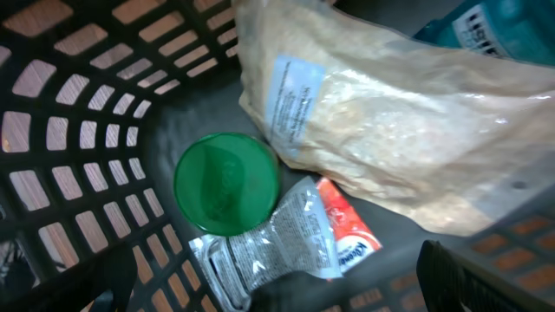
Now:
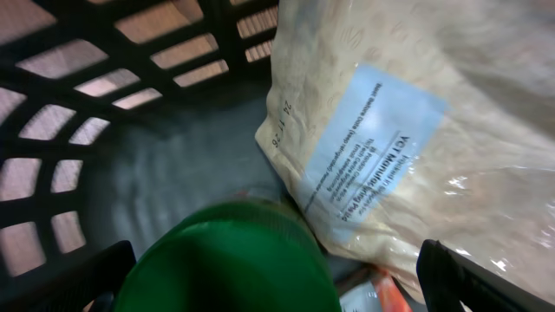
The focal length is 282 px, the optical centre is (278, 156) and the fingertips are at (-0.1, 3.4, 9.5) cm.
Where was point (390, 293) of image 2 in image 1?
[324, 184]
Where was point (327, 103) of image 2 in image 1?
[266, 76]
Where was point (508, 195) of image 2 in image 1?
[365, 113]
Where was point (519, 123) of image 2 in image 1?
[360, 73]
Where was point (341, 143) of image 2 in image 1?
[277, 96]
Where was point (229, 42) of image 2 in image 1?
[215, 48]
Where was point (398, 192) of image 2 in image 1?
[311, 119]
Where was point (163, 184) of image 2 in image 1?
[187, 140]
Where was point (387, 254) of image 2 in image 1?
[321, 162]
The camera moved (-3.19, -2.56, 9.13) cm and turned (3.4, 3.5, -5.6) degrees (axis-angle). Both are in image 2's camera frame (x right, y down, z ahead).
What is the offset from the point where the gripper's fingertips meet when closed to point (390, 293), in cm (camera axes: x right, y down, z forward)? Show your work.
In image 1: (324, 184)
Lens distortion: small
Without the rotation = (324, 184) rotated by (-3.4, -3.5, 5.6) degrees = (303, 204)
Parallax in y = 204 - 293 = -89 px
Pixels from centre = 204 - 156 = 48 px
Depth = (focal length × move down - pixels from centre × move ahead) / parallax = (282 × (-2.56) - 48 × 9.13) / (-89) = (-721.92 - 438.24) / (-89) = -1160.16 / (-89) = 13.0 cm
Right of the camera = (x - centre x) × depth / focal length = (390 - 278) × 13.0 / 282 = 5.2 cm
Down from the camera = (y - centre y) × depth / focal length = (293 - 156) × 13.0 / 282 = 6.3 cm
Offset = (right, down, depth) - fingertips = (5.2, 6.3, 13.0) - (-0.1, 3.4, 9.5) = (5.3, 2.9, 3.5) cm
Between the fingers? no
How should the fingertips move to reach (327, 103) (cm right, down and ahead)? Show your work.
In image 1: (266, 76)
Lens distortion: small
Without the rotation = (266, 76) rotated by (-3.4, -3.5, 5.6) degrees = (256, 92)
Parallax in x = 256 - 327 = -71 px
Pixels from centre = 256 - 278 = -22 px
Depth = (focal length × move right - pixels from centre × move ahead) / parallax = (282 × (-3.19) - (-22) × 9.13) / (-71) = (-899.58 - (-200.86)) / (-71) = -698.72 / (-71) = 9.8 cm
Right of the camera = (x - centre x) × depth / focal length = (327 - 278) × 9.8 / 282 = 1.7 cm
Down from the camera = (y - centre y) × depth / focal length = (103 - 156) × 9.8 / 282 = -1.8 cm
Offset = (right, down, depth) - fingertips = (1.7, -1.8, 9.8) - (-0.1, 3.4, 9.5) = (1.8, -5.2, 0.3) cm
Between the fingers? no
